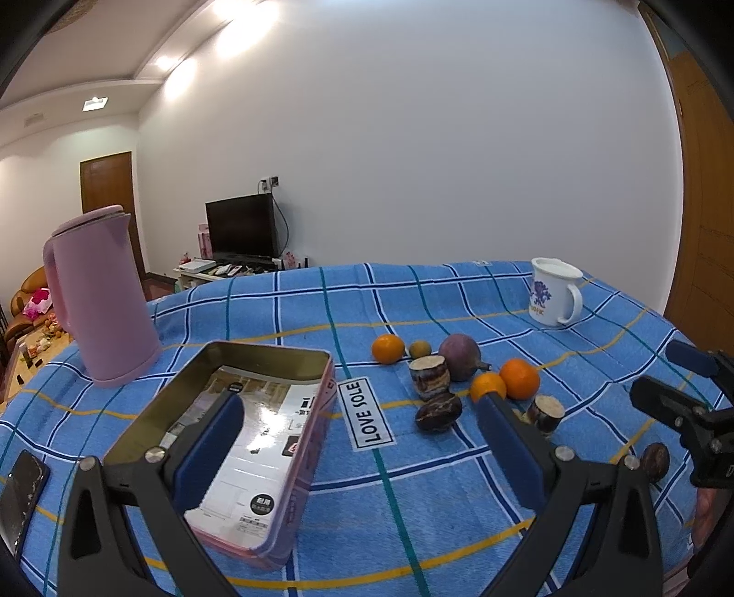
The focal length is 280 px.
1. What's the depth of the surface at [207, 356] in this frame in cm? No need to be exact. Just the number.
28
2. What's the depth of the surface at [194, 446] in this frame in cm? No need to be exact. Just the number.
7
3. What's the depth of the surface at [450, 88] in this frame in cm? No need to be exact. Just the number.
101
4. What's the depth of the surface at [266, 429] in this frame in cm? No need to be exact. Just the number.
23
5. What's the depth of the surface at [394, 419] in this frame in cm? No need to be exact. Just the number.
25
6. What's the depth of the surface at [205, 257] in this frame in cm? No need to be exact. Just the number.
223
